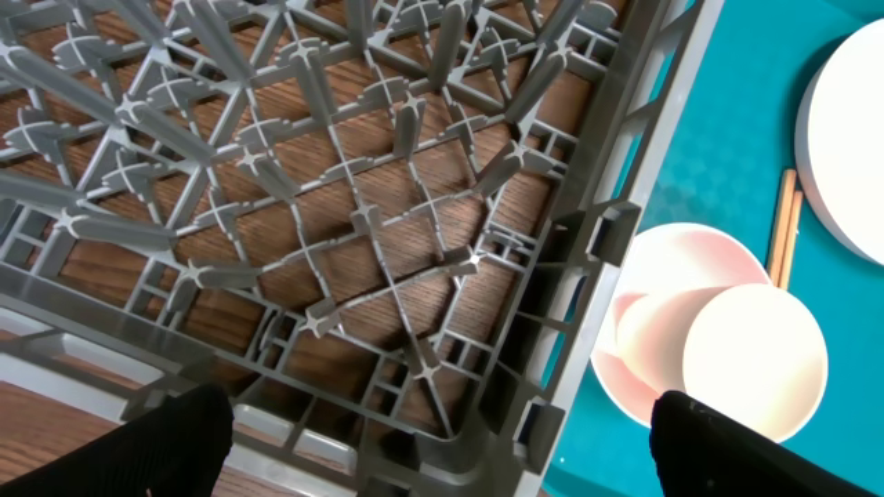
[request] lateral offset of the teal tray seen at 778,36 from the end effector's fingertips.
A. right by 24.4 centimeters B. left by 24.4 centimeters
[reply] A
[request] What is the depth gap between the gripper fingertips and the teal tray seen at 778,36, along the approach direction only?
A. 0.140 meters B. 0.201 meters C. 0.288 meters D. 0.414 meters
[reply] C
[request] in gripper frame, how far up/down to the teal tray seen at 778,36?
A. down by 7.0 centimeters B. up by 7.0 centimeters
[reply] B
